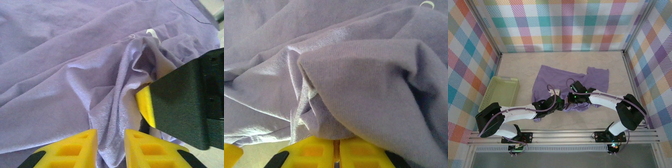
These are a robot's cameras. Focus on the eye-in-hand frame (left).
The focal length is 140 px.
[request] how far forward along the approach axis is the t-shirt located at 52,70 relative to the finger tips
Measure in meters.
[reply] 0.072 metres
[request] Left/right offset of the t-shirt located at 52,70 with respect to the end effector? Measure in meters.
[reply] left by 0.062 metres
[request] In the wrist camera's image, what's the vertical gap between the t-shirt located at 52,70 and the gripper's pointing direction? Measure in meters.
[reply] up by 0.021 metres
